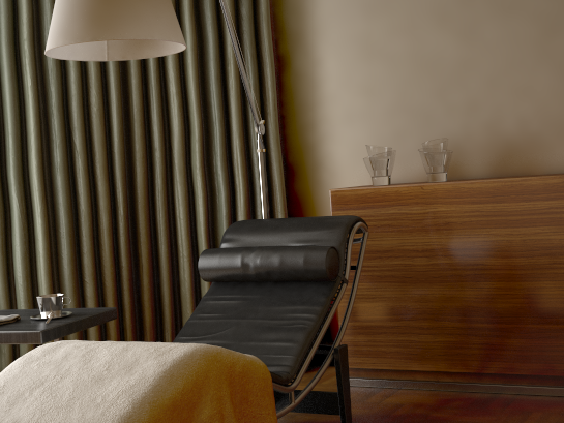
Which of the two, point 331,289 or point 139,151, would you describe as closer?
point 331,289

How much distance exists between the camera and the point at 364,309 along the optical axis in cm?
411

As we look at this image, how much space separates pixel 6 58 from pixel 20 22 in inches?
7.2

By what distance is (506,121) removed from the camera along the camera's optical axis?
13.7ft

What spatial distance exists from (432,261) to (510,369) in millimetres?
550

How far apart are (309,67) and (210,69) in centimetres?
54

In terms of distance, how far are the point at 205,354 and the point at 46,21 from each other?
2.22 m

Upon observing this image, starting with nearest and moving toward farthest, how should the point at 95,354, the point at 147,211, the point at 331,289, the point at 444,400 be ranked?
the point at 95,354 → the point at 331,289 → the point at 444,400 → the point at 147,211

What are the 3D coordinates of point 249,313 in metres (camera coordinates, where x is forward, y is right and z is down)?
(3.41, -0.12, 0.38)

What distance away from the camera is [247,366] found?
2.75 metres

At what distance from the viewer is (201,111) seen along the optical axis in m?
4.42

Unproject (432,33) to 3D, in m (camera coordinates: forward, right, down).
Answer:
(4.33, 0.72, -0.85)

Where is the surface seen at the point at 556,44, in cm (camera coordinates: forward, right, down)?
(406, 123, -75)

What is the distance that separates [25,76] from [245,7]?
1.11 metres

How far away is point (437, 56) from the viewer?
170 inches

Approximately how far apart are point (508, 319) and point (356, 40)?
5.18 ft

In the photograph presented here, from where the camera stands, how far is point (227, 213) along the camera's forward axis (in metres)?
4.43

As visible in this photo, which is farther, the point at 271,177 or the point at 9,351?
the point at 271,177

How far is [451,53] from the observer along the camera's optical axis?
4.29m

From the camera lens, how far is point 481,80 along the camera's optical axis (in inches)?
167

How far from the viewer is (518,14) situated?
4131mm

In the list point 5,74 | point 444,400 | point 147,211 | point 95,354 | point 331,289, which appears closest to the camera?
point 95,354
